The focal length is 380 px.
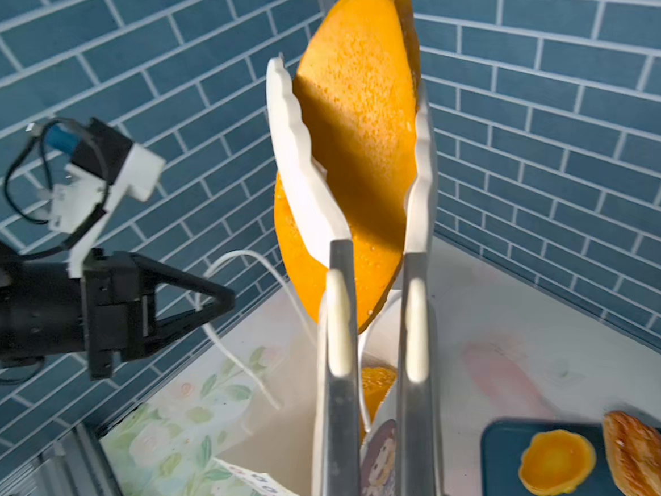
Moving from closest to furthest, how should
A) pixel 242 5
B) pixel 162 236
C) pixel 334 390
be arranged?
pixel 334 390 < pixel 242 5 < pixel 162 236

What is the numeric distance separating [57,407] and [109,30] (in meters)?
0.562

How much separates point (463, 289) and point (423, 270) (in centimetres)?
68.2

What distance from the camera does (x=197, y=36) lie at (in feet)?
2.098

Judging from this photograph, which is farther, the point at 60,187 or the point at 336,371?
the point at 60,187

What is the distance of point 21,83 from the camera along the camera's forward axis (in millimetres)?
534

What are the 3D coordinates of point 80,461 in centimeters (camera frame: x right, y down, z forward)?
(-42.2, 34.3, 66.8)

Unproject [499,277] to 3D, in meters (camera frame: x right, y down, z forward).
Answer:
(0.339, 0.057, 0.732)

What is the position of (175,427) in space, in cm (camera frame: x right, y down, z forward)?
(-26.6, 29.4, 66.7)

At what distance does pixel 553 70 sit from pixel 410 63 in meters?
0.460

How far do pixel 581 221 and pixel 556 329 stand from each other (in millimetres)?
183

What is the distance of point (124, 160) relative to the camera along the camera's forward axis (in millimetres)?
280

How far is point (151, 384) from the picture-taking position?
794 millimetres

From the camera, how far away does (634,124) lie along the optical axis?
0.446 m

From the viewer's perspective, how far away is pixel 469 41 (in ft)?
1.890

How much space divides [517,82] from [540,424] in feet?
1.518

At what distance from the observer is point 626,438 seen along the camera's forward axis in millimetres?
427

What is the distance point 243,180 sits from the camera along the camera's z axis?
2.550 ft

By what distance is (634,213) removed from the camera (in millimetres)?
490

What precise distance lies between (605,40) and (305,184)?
48.6 centimetres

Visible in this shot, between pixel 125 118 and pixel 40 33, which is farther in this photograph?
pixel 125 118

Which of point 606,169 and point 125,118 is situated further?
point 125,118

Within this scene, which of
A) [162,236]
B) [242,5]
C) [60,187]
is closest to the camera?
[60,187]
